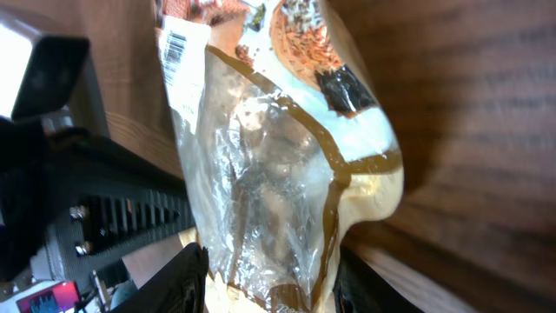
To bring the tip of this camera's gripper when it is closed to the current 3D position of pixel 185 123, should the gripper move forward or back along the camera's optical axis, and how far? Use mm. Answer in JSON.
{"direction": "forward", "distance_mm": 21}

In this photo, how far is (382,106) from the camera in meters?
0.09

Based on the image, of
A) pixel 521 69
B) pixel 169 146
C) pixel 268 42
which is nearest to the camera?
pixel 521 69

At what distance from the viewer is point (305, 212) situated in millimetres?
95

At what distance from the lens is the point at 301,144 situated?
95 millimetres

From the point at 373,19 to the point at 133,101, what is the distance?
0.27 metres

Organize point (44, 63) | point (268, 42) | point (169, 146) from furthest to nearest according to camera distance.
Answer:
point (169, 146)
point (44, 63)
point (268, 42)

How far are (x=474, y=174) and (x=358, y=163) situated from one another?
0.03 m

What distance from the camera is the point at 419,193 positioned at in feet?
0.27

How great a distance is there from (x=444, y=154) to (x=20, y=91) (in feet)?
0.52

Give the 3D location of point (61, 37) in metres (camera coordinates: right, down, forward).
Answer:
(-0.095, -0.052, 0.124)

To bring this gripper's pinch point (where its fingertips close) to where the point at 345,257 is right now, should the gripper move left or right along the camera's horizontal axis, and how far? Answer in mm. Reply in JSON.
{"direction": "right", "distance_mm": 20}

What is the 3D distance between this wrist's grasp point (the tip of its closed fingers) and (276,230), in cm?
1.0

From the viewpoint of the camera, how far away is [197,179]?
0.12 meters

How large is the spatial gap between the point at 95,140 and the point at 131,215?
0.168 feet

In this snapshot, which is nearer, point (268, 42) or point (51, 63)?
point (268, 42)

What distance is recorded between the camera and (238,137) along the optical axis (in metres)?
0.11

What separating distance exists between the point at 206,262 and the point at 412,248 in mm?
68

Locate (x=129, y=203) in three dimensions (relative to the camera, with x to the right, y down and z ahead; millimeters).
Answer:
(-77, 25, 147)

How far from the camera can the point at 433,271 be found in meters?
0.09

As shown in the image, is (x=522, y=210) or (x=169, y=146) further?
(x=169, y=146)

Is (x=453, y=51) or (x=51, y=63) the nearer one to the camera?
(x=453, y=51)

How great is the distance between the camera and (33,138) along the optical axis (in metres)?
0.15

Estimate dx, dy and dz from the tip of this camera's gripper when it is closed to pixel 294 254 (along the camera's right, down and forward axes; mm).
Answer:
(7, -1, 3)

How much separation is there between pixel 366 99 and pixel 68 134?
0.18 metres

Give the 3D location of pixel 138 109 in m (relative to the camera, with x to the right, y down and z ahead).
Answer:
(-0.138, -0.047, 0.283)

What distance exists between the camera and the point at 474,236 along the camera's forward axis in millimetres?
75
